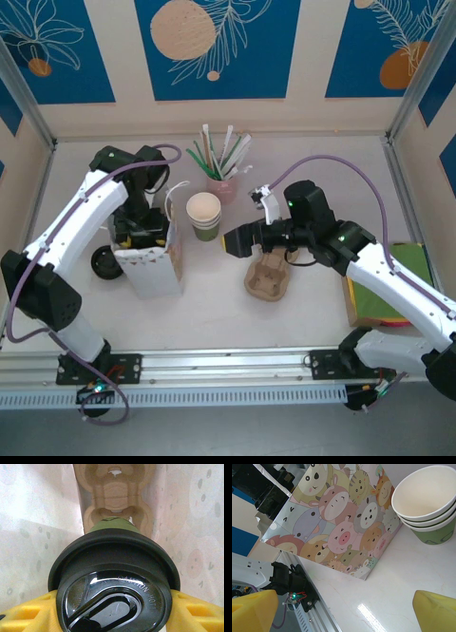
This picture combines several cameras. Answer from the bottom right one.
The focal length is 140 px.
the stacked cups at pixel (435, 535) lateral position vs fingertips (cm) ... 15.6 to the right
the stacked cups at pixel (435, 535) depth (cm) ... 23.6
